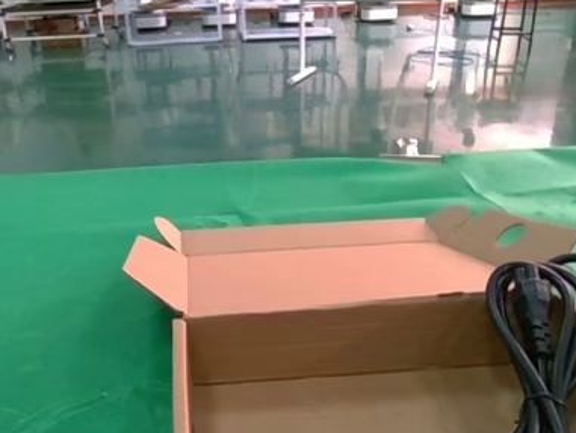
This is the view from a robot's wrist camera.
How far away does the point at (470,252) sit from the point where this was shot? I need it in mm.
It's roughly 521 mm from the lens.
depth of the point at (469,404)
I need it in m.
Estimated at 0.365 m.
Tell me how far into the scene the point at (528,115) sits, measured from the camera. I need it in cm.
320.4 cm, roughly.
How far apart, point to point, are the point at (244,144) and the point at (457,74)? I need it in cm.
About 175.9 cm apart.
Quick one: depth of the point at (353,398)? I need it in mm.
366 mm from the camera.
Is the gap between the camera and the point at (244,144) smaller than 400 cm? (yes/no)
Yes.
